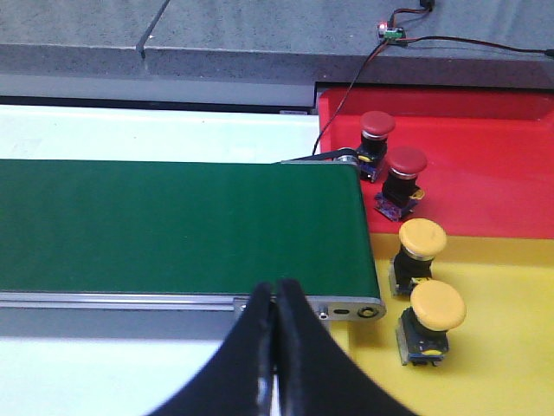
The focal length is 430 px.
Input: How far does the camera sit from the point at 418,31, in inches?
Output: 22.3
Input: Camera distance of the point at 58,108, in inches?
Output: 24.0
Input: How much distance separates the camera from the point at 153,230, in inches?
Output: 14.2
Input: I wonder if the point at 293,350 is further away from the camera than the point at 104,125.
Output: No
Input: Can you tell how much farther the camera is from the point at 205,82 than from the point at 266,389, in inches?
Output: 20.0
